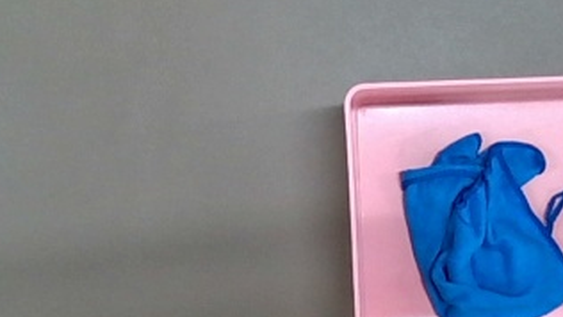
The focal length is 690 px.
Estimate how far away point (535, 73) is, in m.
0.592
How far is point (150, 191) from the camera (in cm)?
61.1
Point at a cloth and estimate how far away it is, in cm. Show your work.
Pixel: (494, 269)
Opposite edges: (454, 143), (544, 312)
Apparent span = √((544 - 454)² + (312 - 143)²) = 191 px
Physical span ≈ 16.6 cm
Depth = focal length · physical span / apparent span = 690 · 16.6 / 191 = 60.0 cm
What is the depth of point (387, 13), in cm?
58.3
